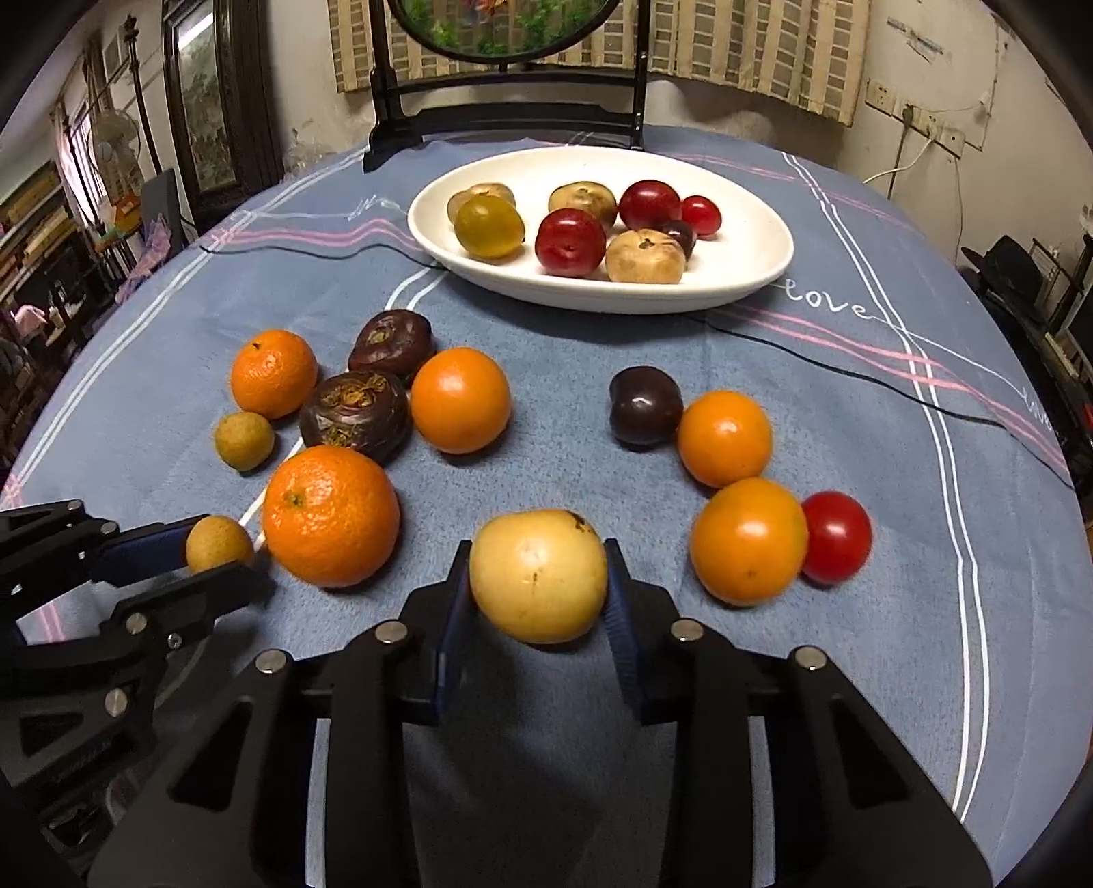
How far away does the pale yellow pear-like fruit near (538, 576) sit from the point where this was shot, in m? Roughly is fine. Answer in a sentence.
The distance between the lens and the pale yellow pear-like fruit near (538, 576) is 0.09 metres.
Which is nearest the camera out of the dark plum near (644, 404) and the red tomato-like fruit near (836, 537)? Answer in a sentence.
Of the dark plum near (644, 404) and the red tomato-like fruit near (836, 537), nearest the camera position is the red tomato-like fruit.
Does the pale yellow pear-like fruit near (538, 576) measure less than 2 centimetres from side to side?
no
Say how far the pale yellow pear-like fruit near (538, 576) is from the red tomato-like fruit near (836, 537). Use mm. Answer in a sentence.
The distance from the pale yellow pear-like fruit near (538, 576) to the red tomato-like fruit near (836, 537) is 97 millimetres.
